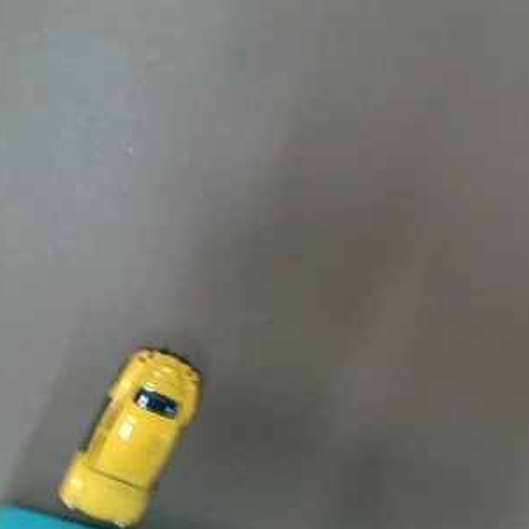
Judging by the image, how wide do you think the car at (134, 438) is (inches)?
Just about 2 inches.
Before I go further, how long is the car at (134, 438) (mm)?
Roughly 103 millimetres.
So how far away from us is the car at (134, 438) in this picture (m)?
Its depth is about 0.38 metres.
